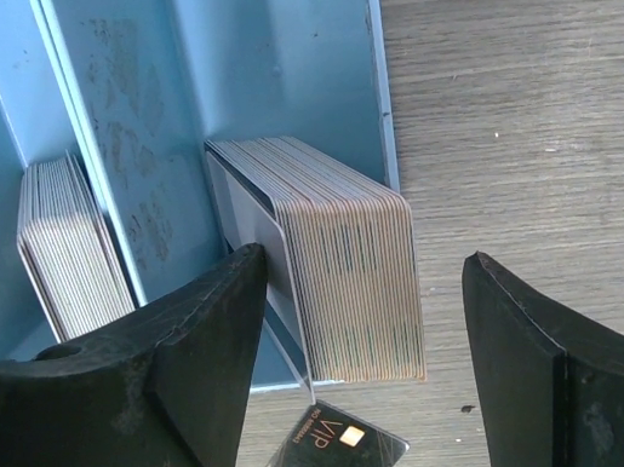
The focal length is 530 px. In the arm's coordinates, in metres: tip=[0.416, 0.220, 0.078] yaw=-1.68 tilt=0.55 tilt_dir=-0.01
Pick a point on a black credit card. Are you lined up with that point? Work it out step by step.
Black credit card: pixel (338, 454)
Where the gripper would land: (364, 261)
Offset right in the image ≈ -0.018 m
Offset up in the image ≈ -0.139 m
Image right, in the arm's axes = (cos(yaw), sin(yaw)) = (cos(-1.68), sin(-1.68)) = (-0.109, -0.994)
Image up, in the arm's axes = (-sin(yaw), cos(yaw)) = (0.994, -0.109)
Move = offset right × image right + offset up × image up = -0.018 × (-0.109, -0.994) + (-0.139) × (0.994, -0.109) = (-0.136, 0.033) m
Goal = tip + move = (0.416, 0.220) + (-0.136, 0.033) = (0.280, 0.253) m
Distance to move = √((-0.136)² + 0.033²) = 0.140 m
Lined up (within 0.02 m)? 0.140 ≥ 0.02, so no
